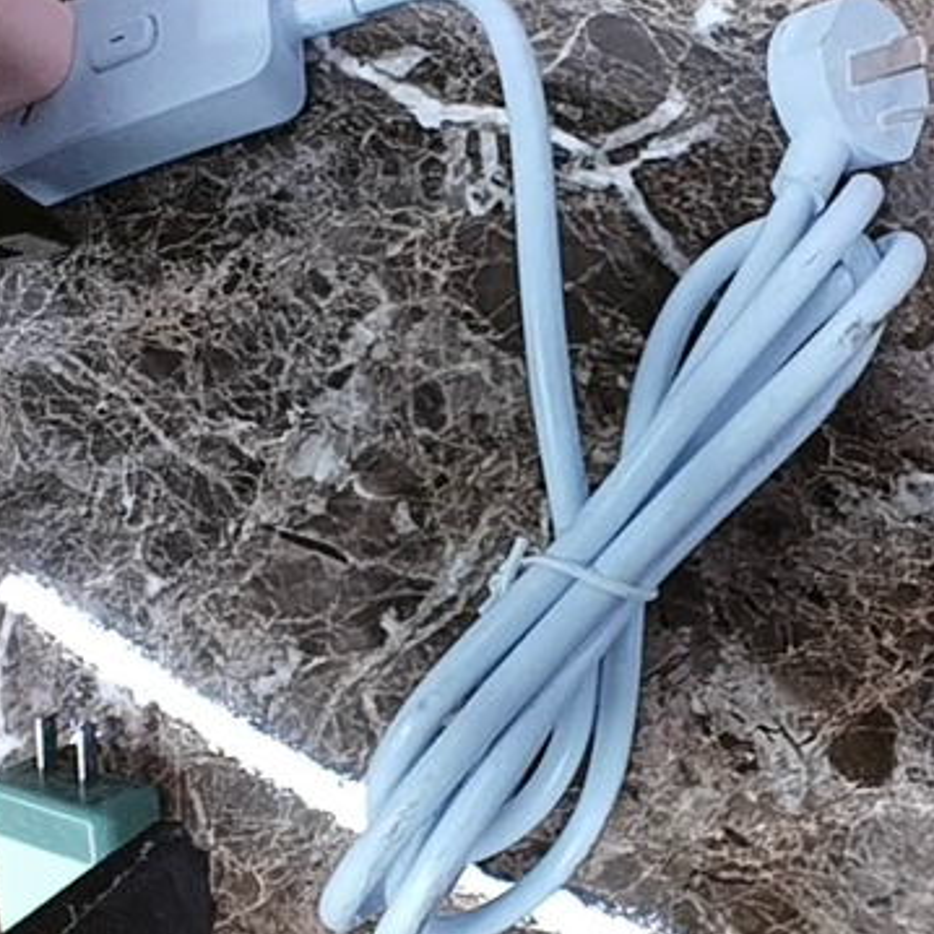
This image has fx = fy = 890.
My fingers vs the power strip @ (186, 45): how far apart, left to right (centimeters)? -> left by 9.0 cm
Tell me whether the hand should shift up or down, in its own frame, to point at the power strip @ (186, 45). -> up
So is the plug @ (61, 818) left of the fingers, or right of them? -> left
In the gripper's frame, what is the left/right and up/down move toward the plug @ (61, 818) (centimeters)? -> left by 11.6 cm / down by 5.9 cm
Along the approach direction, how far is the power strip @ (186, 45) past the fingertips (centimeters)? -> 13.3 cm
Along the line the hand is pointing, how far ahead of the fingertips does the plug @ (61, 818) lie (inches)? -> 1.9 in
